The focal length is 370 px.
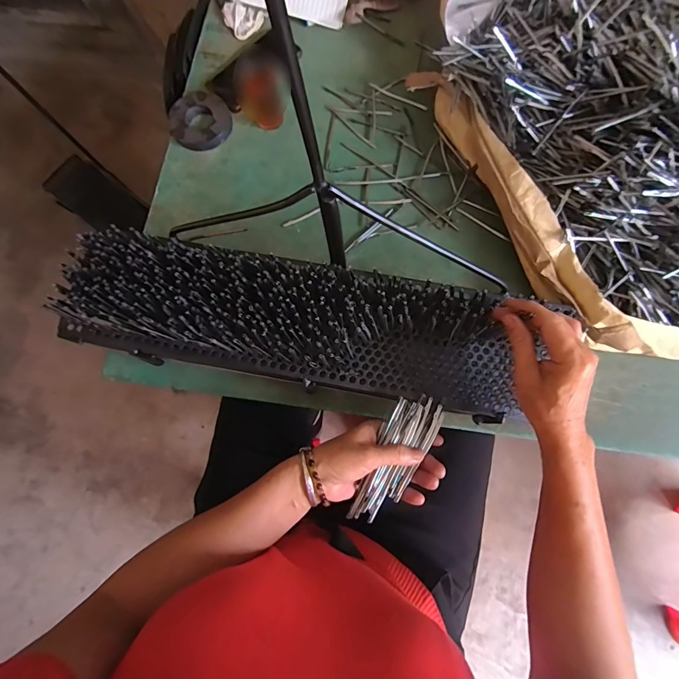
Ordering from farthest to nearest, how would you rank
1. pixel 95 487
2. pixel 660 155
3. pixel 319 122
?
pixel 95 487
pixel 319 122
pixel 660 155

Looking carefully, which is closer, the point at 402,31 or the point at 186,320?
the point at 186,320

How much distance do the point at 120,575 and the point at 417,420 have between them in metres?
0.313

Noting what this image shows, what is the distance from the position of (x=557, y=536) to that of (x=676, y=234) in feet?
1.268

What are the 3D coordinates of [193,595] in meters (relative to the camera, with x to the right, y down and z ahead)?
(-0.114, 0.200, 0.303)

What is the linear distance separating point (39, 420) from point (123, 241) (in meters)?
1.065

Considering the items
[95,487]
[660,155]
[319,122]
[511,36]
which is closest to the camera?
[660,155]

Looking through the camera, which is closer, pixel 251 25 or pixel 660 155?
pixel 660 155

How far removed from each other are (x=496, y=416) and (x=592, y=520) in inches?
4.93

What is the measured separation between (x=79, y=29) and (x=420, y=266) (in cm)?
148.6

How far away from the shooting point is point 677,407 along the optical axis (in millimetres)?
462

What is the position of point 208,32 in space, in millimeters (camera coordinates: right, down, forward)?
(-237, -558, 667)

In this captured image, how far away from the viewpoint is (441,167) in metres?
0.560

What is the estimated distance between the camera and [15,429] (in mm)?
1213

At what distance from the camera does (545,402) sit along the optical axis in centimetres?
31.4

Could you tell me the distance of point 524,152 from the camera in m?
0.476

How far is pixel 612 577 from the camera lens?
0.306m

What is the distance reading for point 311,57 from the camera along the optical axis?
62.8 centimetres

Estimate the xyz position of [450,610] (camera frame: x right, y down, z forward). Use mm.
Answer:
(141, 339, 467)

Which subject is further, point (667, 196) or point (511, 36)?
point (511, 36)

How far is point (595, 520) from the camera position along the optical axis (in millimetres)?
309

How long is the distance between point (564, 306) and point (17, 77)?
174.9 cm

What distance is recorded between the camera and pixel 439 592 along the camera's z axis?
0.449 meters
